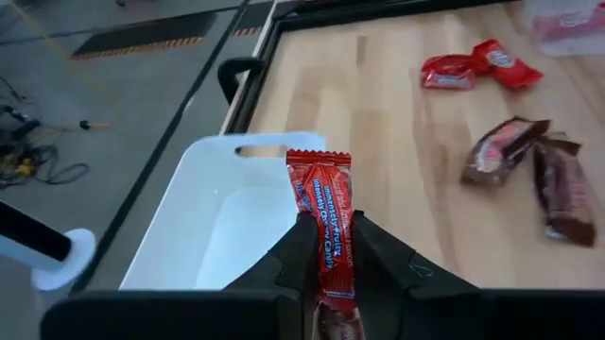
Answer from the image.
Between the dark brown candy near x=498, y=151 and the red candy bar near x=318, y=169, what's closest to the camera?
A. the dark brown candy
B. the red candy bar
B

